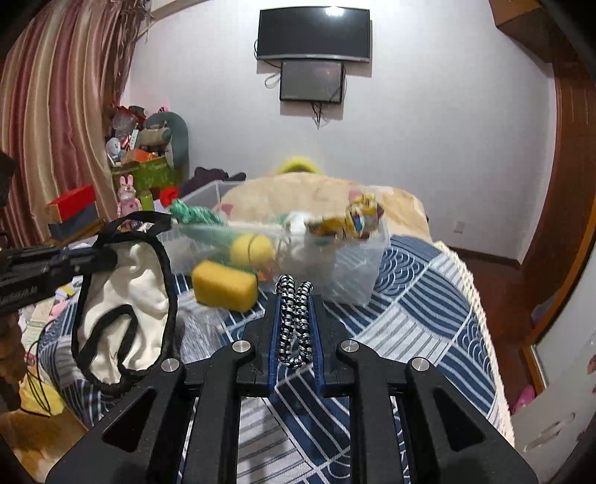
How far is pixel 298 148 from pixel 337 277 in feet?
4.70

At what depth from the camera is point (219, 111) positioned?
4.614ft

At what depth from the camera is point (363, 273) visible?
0.20 m

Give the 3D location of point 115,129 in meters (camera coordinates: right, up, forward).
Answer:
(-1.496, 0.998, 1.330)

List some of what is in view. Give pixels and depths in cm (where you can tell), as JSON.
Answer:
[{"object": "green cloth", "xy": [194, 216], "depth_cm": 21.4}, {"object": "yellow ball", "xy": [251, 249], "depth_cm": 21.1}, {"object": "black-and-white braided rope ring", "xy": [294, 324]}, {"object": "clear plastic bin", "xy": [350, 271]}, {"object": "blue-and-white patterned cloth", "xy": [428, 309], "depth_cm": 19.3}, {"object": "yellow sponge", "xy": [223, 285], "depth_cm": 20.0}]

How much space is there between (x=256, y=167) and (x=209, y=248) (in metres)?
1.49

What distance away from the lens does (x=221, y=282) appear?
0.660ft

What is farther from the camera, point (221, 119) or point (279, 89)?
point (221, 119)

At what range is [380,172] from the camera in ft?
4.65

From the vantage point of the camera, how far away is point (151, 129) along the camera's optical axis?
139.9 centimetres

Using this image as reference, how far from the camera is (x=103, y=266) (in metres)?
0.14

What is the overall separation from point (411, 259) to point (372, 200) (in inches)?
4.44

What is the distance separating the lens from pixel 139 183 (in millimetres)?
1294

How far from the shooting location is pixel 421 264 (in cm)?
23.8

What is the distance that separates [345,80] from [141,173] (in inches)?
57.58

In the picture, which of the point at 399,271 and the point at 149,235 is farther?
the point at 399,271

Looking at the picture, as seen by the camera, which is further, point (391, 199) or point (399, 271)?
point (391, 199)

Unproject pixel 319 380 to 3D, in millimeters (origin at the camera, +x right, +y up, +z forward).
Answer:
(9, -41, 63)
